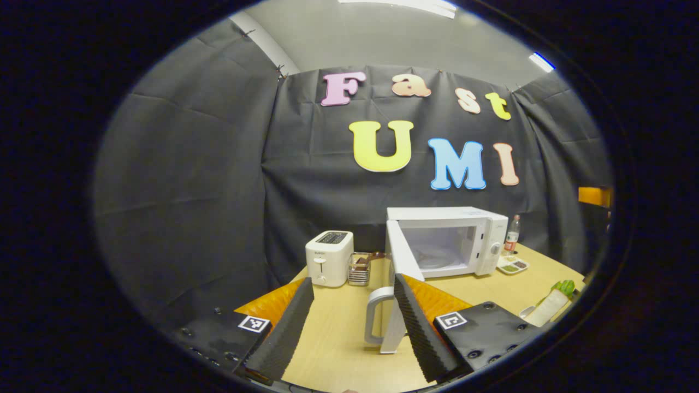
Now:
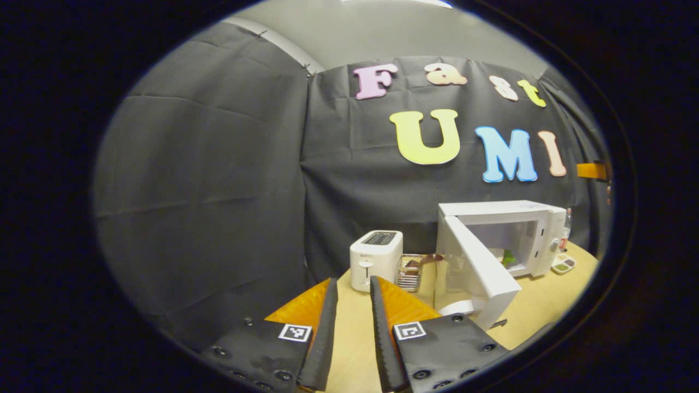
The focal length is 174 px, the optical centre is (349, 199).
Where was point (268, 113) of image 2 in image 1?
[236, 115]
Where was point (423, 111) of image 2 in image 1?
[381, 121]
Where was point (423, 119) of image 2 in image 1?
[380, 129]
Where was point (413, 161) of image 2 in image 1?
[366, 168]
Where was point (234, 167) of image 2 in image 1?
[202, 169]
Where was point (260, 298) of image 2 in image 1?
[228, 294]
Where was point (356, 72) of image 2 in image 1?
[325, 78]
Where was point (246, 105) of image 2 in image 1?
[217, 107]
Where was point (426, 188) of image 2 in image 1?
[377, 192]
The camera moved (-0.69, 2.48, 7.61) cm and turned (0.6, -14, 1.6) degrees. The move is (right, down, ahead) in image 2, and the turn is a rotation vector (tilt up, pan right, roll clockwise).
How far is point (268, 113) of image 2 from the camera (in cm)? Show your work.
In image 1: (236, 115)
Lens distortion: too large to triangulate
Depth ≈ 71.3 cm
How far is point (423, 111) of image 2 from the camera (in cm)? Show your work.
In image 1: (381, 121)
Lens distortion: too large to triangulate
Depth ≈ 74.6 cm
